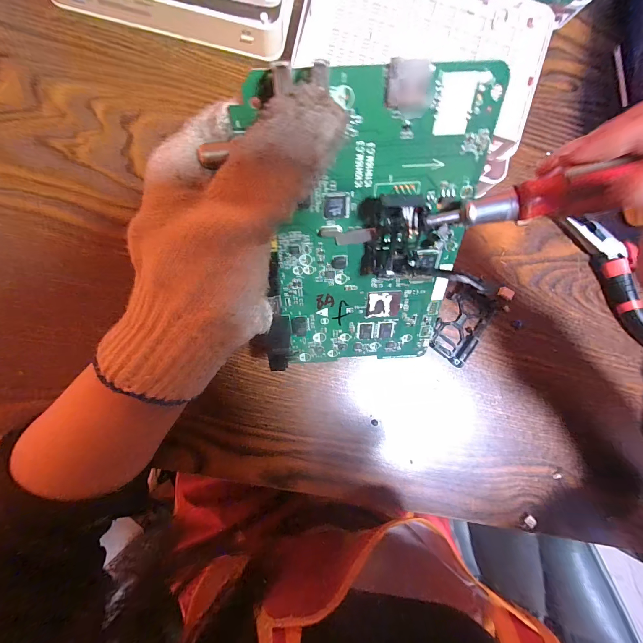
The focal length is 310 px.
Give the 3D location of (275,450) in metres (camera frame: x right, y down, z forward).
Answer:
(-0.035, 0.099, 0.236)

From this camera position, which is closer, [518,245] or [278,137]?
[278,137]

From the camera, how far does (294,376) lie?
0.789 ft

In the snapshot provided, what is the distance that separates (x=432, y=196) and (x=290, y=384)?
0.163m

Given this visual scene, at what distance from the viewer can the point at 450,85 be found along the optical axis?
11.5 cm

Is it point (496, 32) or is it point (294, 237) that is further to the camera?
point (496, 32)

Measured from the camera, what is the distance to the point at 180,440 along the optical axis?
220 mm

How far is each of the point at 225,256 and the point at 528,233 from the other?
26.9 cm

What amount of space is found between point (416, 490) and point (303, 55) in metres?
0.340

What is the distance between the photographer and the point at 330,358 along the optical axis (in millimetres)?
219

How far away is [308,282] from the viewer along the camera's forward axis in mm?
174

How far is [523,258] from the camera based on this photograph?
0.877 ft

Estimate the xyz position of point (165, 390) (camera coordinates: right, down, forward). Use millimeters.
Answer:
(-70, 31, 139)

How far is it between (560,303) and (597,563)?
415mm

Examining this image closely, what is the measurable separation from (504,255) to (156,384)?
276 mm

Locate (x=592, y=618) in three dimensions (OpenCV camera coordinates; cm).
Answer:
(35.6, 39.1, 40.5)

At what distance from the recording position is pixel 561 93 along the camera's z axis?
0.280m

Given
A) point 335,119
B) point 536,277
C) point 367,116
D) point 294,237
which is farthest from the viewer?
point 536,277

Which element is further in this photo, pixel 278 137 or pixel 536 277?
pixel 536 277

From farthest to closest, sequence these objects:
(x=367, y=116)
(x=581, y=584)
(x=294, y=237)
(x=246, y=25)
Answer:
1. (x=581, y=584)
2. (x=246, y=25)
3. (x=294, y=237)
4. (x=367, y=116)

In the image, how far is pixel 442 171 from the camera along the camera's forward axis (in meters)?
0.136

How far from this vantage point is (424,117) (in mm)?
122

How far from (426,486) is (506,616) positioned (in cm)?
8.1
